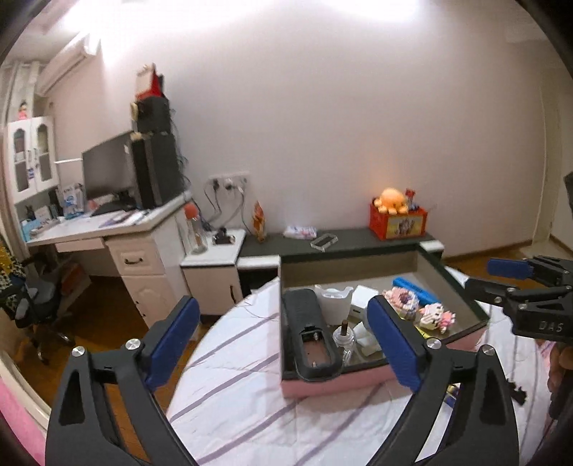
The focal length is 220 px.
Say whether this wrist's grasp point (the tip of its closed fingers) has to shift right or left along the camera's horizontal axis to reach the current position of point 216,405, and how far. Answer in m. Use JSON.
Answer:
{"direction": "left", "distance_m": 0.072}

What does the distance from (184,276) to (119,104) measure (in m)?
1.269

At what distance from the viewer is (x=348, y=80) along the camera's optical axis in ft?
3.310

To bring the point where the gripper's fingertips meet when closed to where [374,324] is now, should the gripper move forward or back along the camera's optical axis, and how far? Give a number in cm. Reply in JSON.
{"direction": "back", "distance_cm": 3.4}

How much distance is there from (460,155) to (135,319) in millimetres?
2630

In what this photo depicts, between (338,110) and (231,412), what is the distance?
4.408 ft

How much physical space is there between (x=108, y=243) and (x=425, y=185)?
1.902 m

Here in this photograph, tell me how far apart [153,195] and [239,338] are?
94.1 centimetres

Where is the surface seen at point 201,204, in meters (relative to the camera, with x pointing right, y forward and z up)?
(-0.493, 1.307, 0.192)

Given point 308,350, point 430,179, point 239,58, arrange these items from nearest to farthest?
point 308,350 → point 239,58 → point 430,179

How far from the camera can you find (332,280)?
0.390 meters

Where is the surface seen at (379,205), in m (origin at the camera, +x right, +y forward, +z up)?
(0.563, 1.165, 0.172)

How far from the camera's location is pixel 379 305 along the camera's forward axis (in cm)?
9.5

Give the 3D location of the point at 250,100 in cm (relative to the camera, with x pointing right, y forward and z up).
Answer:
(-16.9, 106.7, 76.0)

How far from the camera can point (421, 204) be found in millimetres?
1314

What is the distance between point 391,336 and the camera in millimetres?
78

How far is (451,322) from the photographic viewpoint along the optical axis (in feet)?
0.740

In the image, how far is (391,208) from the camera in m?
1.123

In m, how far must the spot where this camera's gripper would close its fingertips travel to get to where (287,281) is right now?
0.265

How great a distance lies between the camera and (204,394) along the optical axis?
19.9cm

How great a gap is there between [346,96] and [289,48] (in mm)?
442

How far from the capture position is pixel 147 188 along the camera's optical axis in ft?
3.047

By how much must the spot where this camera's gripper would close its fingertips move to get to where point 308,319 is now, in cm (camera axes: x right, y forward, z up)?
(3.0, 10.1, -5.8)

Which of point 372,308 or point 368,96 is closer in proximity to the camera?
point 372,308

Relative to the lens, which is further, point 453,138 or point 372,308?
point 453,138

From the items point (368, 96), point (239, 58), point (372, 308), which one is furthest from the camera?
point (368, 96)
